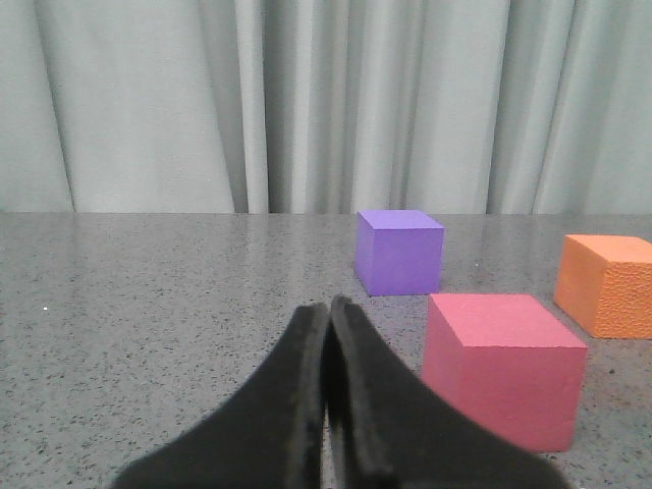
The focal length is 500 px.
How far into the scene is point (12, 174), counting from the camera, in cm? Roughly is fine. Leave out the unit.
62

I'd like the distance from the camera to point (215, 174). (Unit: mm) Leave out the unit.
645

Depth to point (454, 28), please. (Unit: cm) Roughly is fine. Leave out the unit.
64

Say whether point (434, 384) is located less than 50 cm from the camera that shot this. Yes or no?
Yes

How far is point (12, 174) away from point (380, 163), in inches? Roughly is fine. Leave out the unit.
18

